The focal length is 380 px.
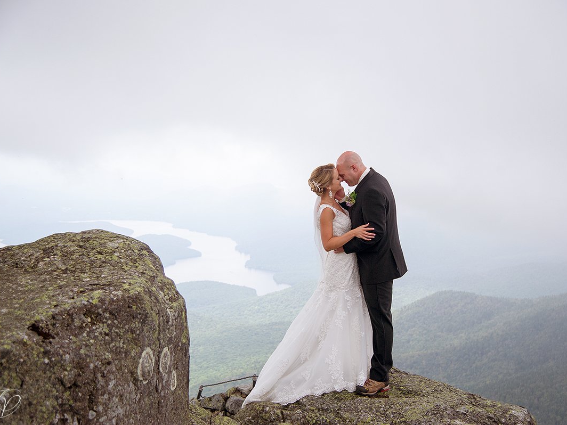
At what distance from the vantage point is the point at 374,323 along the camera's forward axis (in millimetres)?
6834

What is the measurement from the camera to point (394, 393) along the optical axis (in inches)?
267

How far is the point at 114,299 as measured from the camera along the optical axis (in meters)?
3.31

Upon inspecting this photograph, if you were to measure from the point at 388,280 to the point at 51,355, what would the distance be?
17.2 ft

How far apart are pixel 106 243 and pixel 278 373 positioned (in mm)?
4265

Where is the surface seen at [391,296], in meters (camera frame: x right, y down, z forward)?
(1.91, 1.49, 6.69)

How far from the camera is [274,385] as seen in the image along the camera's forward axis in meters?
7.03

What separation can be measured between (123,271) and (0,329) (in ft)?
3.80

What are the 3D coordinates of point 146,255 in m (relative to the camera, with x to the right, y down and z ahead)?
(-1.57, 0.50, 4.45)

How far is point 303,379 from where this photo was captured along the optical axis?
277 inches

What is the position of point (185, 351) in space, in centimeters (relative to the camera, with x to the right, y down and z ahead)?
(-104, 147, 411)

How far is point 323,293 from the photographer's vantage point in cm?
749

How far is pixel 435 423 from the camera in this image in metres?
5.31

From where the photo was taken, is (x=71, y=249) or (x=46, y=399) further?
(x=71, y=249)

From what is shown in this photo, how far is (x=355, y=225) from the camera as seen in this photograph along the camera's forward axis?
22.4ft

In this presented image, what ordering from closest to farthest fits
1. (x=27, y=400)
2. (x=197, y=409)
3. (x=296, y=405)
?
1. (x=27, y=400)
2. (x=197, y=409)
3. (x=296, y=405)

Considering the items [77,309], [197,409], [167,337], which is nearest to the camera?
[77,309]

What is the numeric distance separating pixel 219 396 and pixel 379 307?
4416mm

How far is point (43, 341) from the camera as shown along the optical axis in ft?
9.38

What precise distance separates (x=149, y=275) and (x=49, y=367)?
1351 millimetres

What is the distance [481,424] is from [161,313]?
4.73 meters

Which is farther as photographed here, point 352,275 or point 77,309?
point 352,275

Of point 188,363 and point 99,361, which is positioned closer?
point 99,361
